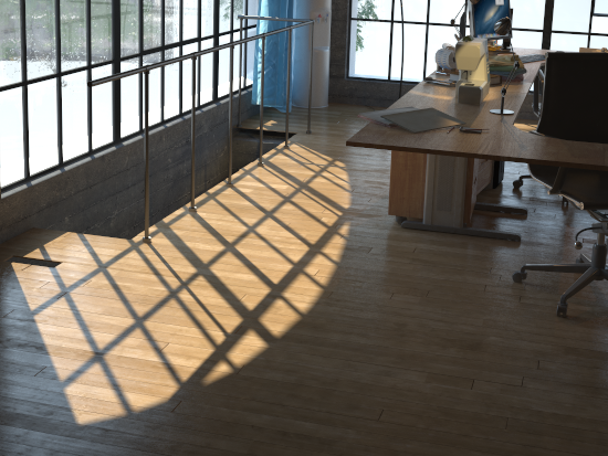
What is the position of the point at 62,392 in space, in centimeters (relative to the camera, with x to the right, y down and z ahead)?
(-77, 52, 320)

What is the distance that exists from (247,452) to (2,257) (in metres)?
1.98

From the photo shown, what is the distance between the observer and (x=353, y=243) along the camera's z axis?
186 inches

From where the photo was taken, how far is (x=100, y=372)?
334cm

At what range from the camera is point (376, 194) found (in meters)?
5.60

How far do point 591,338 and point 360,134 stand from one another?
1174 millimetres

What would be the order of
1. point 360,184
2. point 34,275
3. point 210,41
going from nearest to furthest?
point 34,275 → point 360,184 → point 210,41

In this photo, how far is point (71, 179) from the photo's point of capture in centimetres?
512

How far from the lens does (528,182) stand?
5983mm

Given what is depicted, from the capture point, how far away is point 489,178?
18.7 ft

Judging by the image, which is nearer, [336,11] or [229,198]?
[229,198]

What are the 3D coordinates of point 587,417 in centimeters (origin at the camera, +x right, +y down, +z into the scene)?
(90, 60, 313)

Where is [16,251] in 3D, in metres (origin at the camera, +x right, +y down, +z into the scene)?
(-1.30, 0.10, 4.49)

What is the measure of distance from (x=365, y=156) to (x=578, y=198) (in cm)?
281

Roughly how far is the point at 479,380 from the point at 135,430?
1.16 meters

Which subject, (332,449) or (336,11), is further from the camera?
(336,11)

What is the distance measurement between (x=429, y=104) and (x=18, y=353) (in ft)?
6.60

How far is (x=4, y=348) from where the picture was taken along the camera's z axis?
138 inches

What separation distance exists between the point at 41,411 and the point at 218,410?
0.54 m

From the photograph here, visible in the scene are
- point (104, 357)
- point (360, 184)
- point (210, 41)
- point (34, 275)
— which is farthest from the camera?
point (210, 41)

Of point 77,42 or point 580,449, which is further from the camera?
point 77,42

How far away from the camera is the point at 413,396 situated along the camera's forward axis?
127 inches

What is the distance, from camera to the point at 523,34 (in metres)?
20.8
